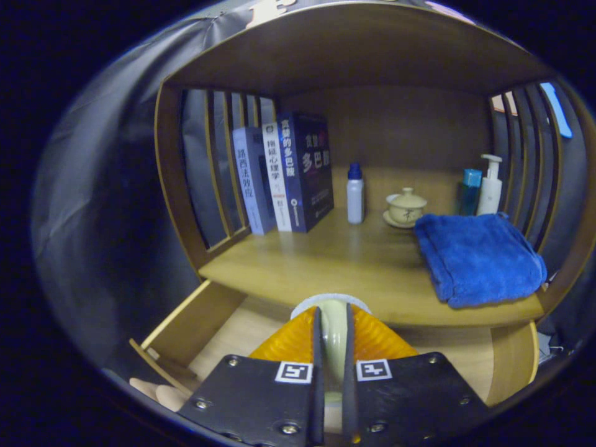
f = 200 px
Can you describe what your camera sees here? A gripper with orange fingers is in front of a wooden shelf unit that holds upright books, a few bottles, a small lidded cup and a folded blue towel, with an open drawer below.
For the spot at pixel 329,267 and the folded blue towel at pixel 478,258, whose distance to the camera is larger? The spot at pixel 329,267
Looking at this photo, what's the depth of the spot at 362,220? Approximately 41.2 centimetres
Estimate depth: the pulled-open drawer at pixel 199,320. Approximately 27.7 centimetres
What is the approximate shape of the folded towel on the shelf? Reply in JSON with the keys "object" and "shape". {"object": "folded towel", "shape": "rectangular"}
How far do you reckon the folded blue towel at pixel 478,258 is from the spot at 362,220? Approximately 26.7 centimetres
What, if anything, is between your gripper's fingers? A pale green, smooth object
